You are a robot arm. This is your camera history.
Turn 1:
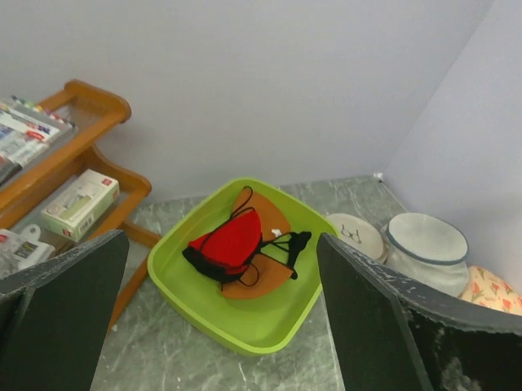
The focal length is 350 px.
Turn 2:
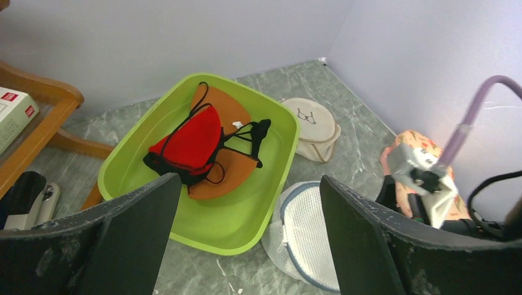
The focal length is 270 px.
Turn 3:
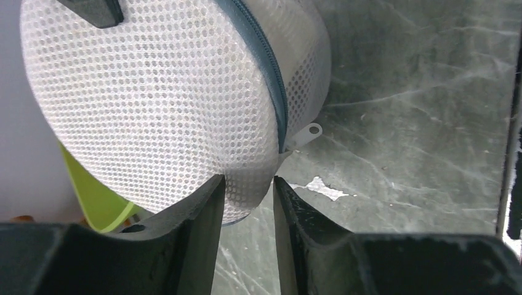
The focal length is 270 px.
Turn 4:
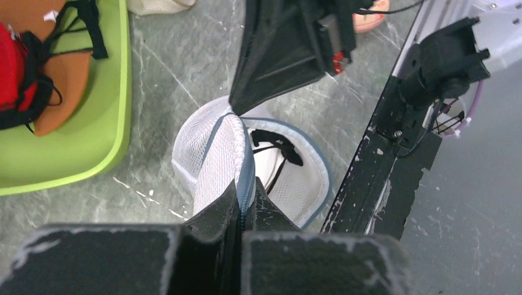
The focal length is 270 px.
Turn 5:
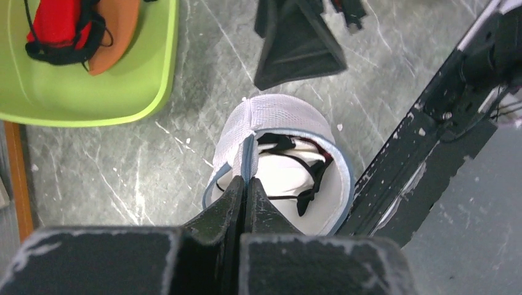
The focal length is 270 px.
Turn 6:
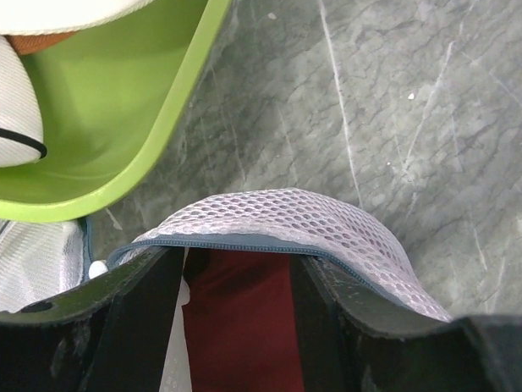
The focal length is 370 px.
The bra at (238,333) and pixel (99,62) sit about 0.194 m from each other.
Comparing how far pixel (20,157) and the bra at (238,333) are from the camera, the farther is the bra at (238,333).
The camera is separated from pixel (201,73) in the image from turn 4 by 0.454 m.
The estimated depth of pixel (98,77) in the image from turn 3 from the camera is 0.142 m.
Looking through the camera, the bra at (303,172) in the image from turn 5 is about 0.314 m away.
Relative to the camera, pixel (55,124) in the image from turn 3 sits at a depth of 0.163 m.
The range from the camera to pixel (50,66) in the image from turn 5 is 0.431 m.
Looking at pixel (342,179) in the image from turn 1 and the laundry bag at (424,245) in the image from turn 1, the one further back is pixel (342,179) in the image from turn 1.
